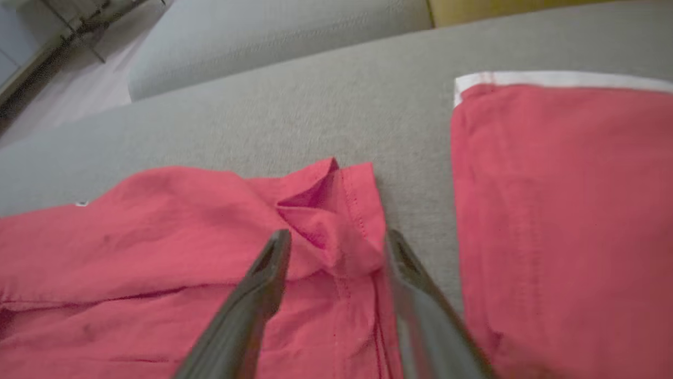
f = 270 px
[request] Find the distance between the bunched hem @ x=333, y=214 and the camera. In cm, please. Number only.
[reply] 12.5
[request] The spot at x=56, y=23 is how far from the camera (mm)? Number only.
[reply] 1904
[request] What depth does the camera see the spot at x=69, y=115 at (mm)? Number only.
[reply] 1399
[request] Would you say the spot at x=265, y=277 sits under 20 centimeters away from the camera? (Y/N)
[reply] Y.
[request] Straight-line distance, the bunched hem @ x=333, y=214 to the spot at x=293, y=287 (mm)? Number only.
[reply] 42
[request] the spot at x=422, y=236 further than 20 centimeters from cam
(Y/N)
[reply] N.
